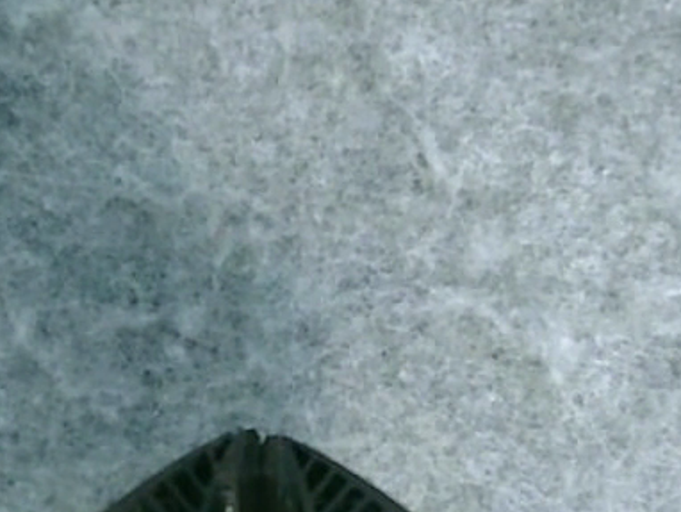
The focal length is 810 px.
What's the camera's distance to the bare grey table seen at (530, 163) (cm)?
13.9 centimetres
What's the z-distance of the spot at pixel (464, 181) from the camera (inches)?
5.5 inches
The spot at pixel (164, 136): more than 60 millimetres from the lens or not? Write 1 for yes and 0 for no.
1
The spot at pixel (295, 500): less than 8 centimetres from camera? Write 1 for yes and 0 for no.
0
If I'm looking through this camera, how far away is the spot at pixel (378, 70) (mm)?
140 millimetres
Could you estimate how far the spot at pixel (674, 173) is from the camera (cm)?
14.1 centimetres
